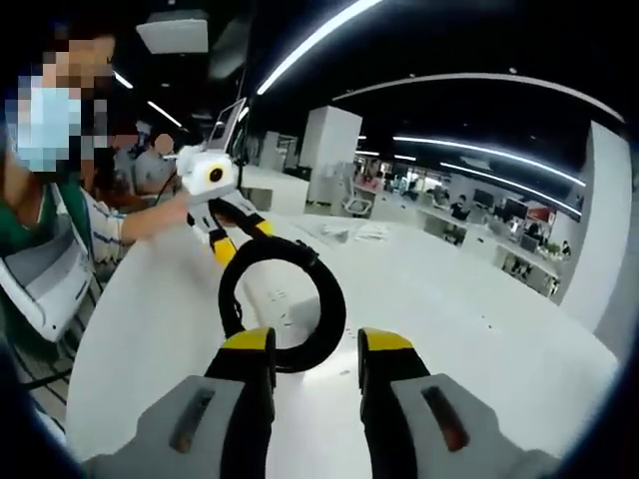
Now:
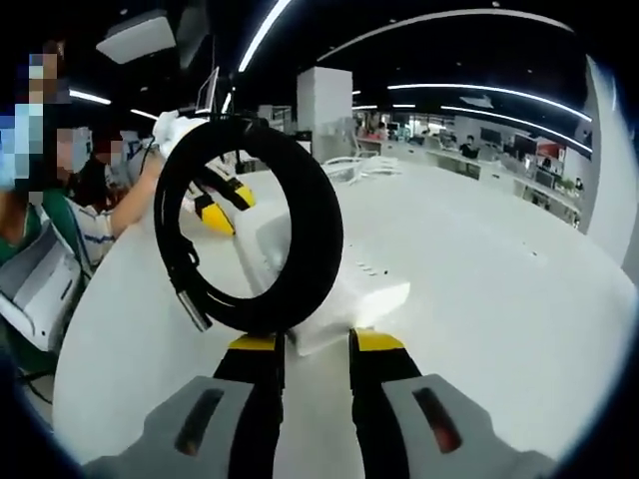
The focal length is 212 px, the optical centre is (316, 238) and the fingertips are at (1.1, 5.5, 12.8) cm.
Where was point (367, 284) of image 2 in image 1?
[351, 347]
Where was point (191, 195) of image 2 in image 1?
[206, 227]
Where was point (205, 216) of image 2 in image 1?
[217, 249]
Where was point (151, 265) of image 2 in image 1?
[161, 285]
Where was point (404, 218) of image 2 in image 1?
[385, 289]
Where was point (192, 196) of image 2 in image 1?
[207, 228]
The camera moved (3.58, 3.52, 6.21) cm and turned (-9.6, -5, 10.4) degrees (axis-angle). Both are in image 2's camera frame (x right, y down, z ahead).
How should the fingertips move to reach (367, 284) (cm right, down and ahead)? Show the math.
In image 1: (351, 347)
Lens distortion: too large to triangulate
Estimated depth ~ 13.9 cm
Right of the camera ~ 3.5 cm
Down from the camera ~ 3.1 cm
Offset = (right, down, depth) - fingertips = (3.5, 3.1, 13.9) - (1.1, 5.5, 12.8) = (2.4, -2.4, 1.1) cm
Between the fingers? no
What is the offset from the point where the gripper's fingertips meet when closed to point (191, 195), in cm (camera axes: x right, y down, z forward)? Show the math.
In image 1: (206, 227)
Lens distortion: too large to triangulate
Estimated depth ~ 24.6 cm
Right of the camera ~ -16.9 cm
Down from the camera ~ -5.9 cm
Offset = (right, down, depth) - fingertips = (-16.9, -5.9, 24.6) - (1.1, 5.5, 12.8) = (-18.0, -11.4, 11.8) cm
Between the fingers? no
